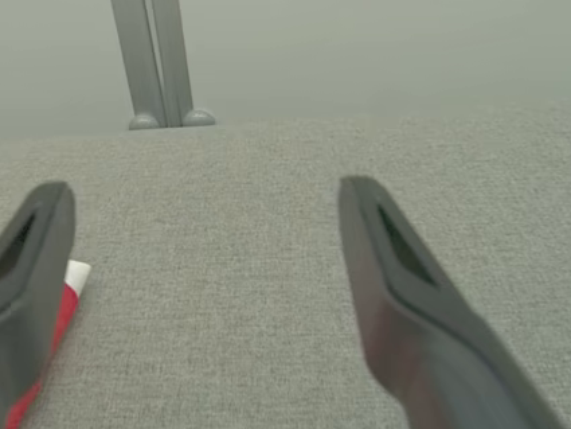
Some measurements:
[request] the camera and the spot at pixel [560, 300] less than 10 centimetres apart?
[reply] No
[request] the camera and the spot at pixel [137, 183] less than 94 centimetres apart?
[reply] Yes
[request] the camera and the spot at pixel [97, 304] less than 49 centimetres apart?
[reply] Yes
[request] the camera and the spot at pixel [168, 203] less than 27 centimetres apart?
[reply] No
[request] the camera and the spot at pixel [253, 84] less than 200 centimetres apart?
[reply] Yes
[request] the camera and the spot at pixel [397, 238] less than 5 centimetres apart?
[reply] No
